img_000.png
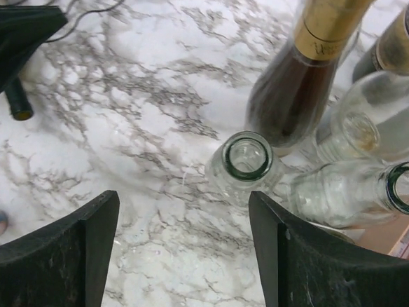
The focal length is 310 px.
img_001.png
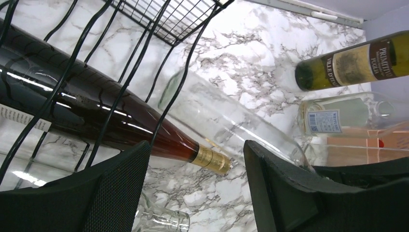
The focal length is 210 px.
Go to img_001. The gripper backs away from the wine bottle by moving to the left.
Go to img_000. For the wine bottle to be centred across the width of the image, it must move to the left.
